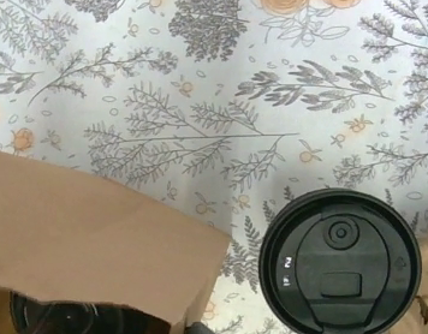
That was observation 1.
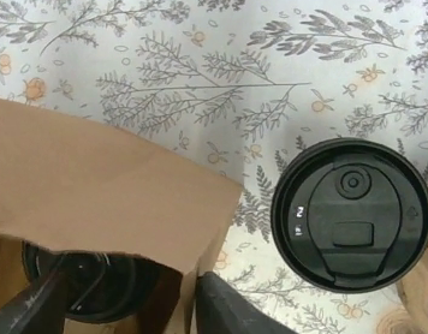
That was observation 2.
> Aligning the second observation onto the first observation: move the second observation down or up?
down
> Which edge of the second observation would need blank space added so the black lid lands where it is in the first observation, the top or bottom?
top
